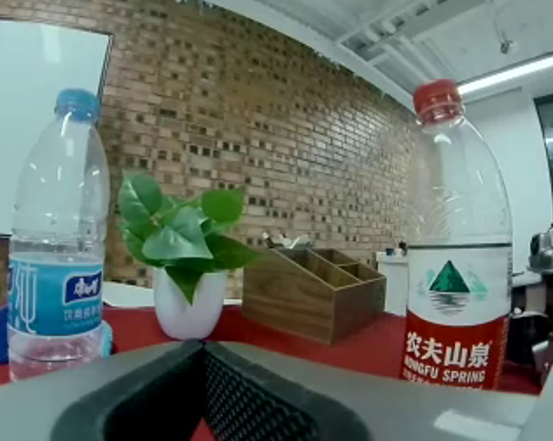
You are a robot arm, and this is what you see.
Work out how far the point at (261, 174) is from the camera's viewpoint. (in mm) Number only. 1655
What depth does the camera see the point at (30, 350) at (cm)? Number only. 10.5
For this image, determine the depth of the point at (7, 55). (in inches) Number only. 22.1
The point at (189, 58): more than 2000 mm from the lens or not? no
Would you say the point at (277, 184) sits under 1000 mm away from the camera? no
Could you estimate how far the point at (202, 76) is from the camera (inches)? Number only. 56.1
